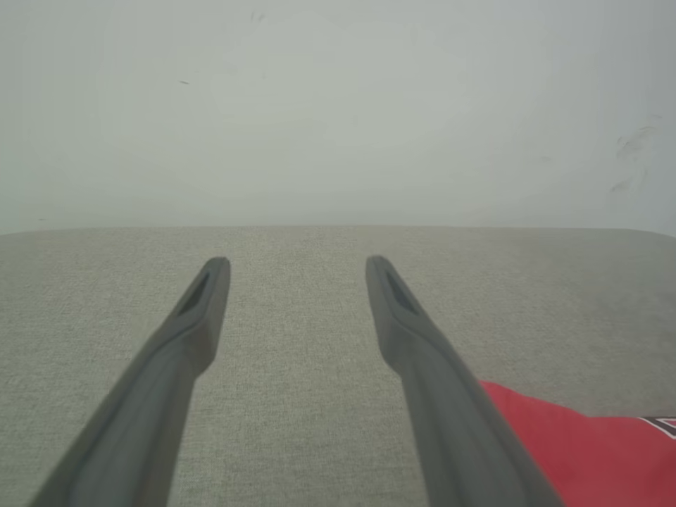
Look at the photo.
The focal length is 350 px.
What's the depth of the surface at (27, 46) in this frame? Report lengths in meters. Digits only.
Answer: 0.424
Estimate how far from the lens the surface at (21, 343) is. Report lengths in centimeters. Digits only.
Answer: 24.4
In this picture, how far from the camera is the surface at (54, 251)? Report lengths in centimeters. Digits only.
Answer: 36.4
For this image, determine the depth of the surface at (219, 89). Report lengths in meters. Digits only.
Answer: 0.504
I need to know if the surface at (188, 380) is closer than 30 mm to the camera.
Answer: no
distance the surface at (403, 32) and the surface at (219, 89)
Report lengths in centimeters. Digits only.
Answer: 29.4
